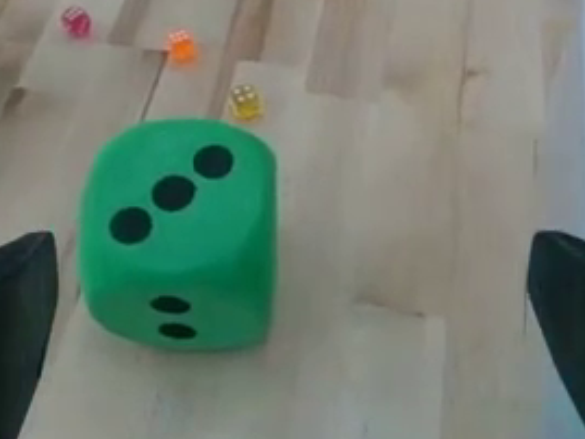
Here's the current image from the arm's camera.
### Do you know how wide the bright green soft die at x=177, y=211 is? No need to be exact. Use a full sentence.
The estimated width of the bright green soft die at x=177, y=211 is 0.08 m.

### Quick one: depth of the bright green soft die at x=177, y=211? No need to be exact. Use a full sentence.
The estimated depth of the bright green soft die at x=177, y=211 from the camera is 0.28 m.

